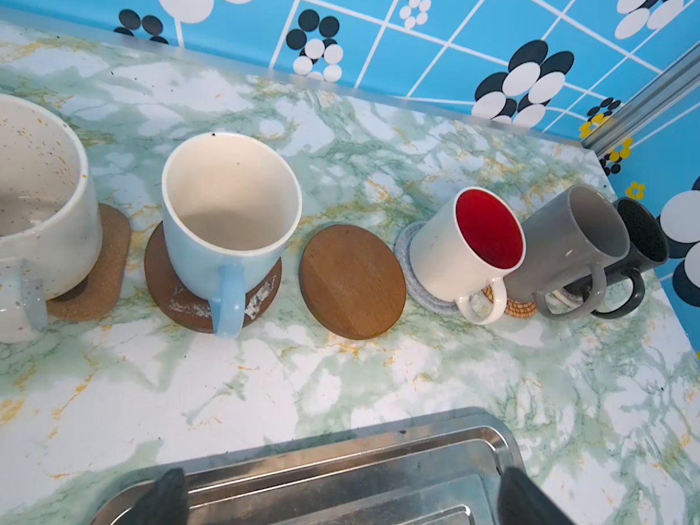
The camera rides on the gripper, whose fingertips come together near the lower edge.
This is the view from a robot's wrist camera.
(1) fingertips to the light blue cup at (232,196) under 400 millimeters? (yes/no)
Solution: yes
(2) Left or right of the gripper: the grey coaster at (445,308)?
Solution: Aligning the TCP with the grey coaster at (445,308) requires a shift to the right.
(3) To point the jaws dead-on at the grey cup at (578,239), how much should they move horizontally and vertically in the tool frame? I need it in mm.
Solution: The sideways and vertical offset from the gripper's axis to the grey cup at (578,239) is 223 millimeters to the right and 51 millimeters down.
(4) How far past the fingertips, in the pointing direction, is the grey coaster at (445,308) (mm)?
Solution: In the pointing direction, the distance still to close between the jaws and the grey coaster at (445,308) is 280 millimeters.
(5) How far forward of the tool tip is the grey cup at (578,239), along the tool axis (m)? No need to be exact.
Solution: To be level with the grey cup at (578,239), the gripper must still advance 0.27 meters.
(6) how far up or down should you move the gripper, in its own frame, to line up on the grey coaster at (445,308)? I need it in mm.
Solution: The up/down offset of the grey coaster at (445,308) from the tool axis, in the gripper's own frame, is 128 millimeters down.
